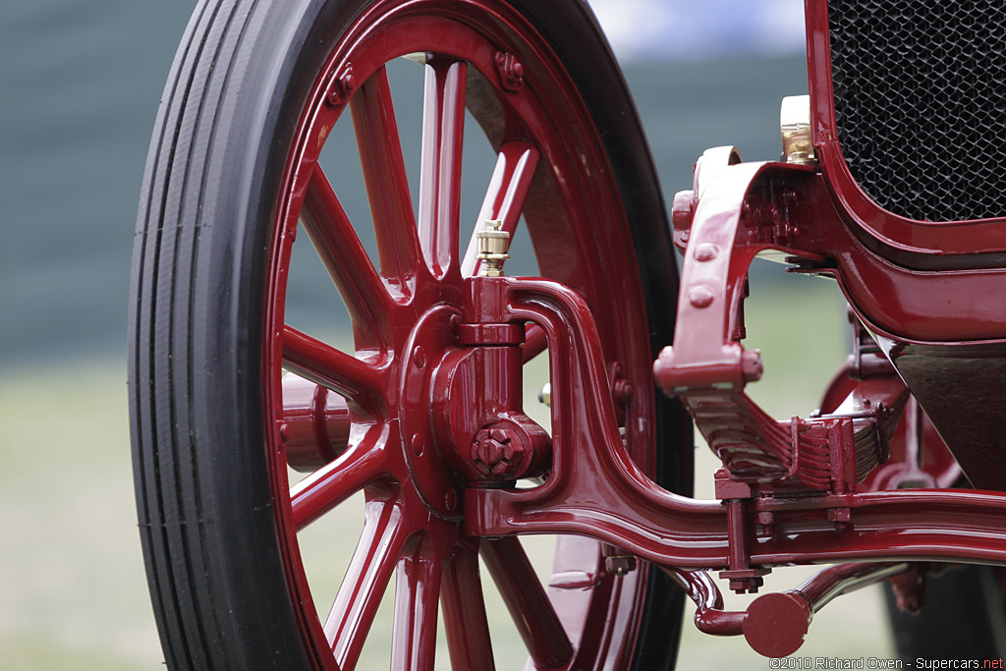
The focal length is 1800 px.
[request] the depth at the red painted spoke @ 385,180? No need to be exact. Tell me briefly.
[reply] 166cm or so.
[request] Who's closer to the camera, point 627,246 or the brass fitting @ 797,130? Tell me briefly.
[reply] Should be the brass fitting @ 797,130.
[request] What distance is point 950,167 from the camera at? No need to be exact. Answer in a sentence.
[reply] I'd say 156cm.
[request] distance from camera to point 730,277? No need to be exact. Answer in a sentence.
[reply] I'd say 139cm.
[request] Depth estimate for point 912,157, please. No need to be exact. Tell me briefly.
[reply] Looks like 157cm.
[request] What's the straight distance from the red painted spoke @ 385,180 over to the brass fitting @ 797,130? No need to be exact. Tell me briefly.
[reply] Roughly 38cm.
